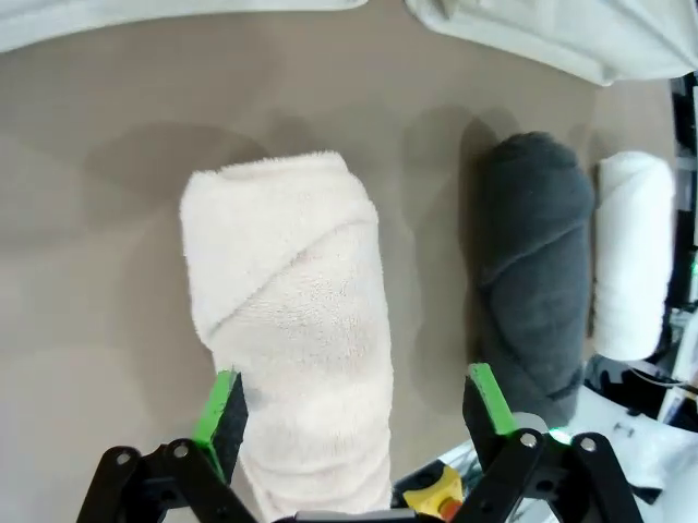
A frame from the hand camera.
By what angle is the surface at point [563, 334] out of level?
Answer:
13°
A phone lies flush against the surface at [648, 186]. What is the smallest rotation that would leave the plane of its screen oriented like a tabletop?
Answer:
27°
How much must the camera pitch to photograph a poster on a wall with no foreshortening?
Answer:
60°
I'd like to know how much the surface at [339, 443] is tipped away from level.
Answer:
8°
